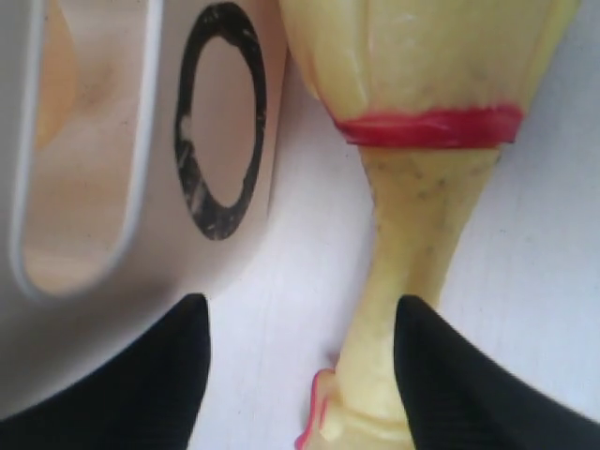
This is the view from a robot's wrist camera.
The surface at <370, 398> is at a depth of 5 in.
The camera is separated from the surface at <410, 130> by 4 in.
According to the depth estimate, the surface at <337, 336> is 7 in from the camera.
